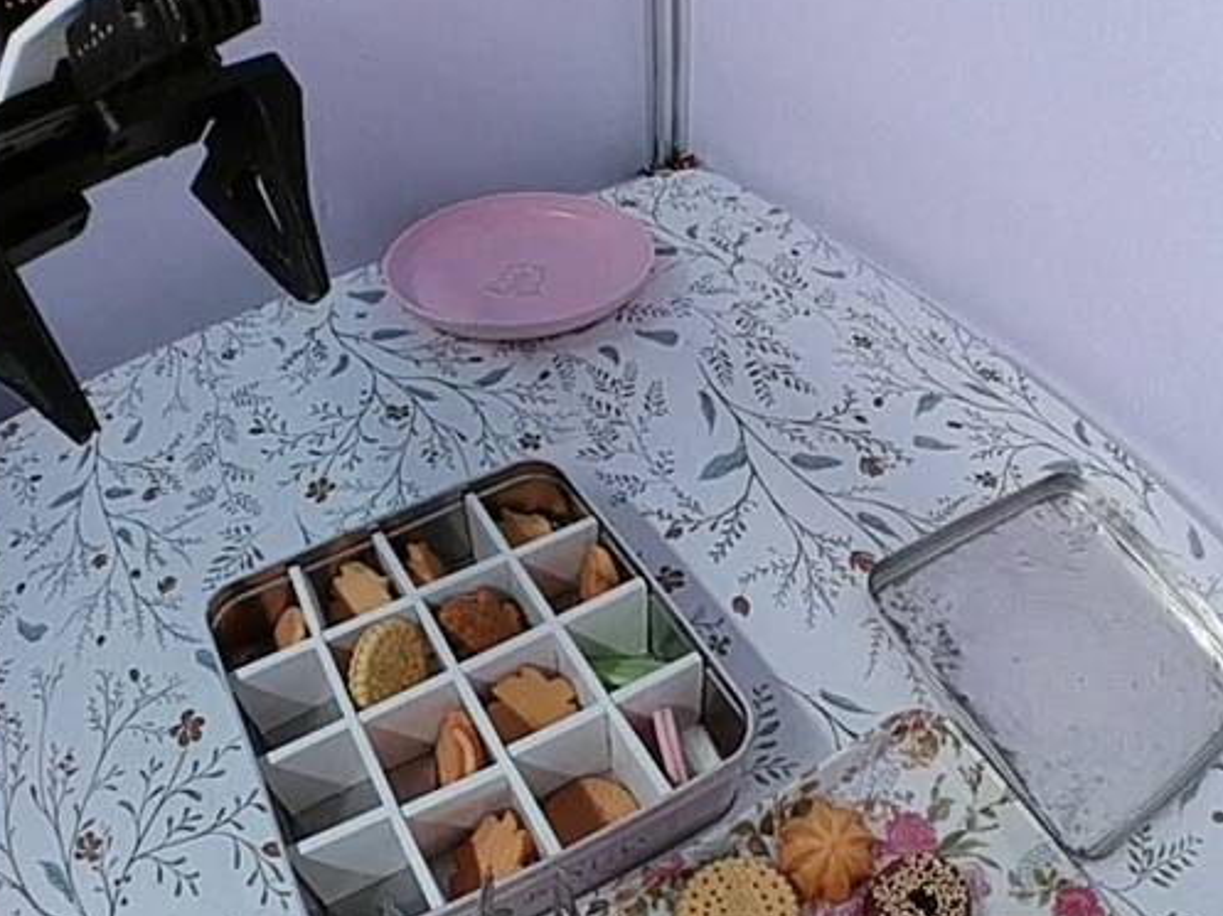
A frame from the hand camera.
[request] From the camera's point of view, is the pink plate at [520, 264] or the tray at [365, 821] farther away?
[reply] The pink plate.
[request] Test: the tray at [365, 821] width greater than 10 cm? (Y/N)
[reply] Y.
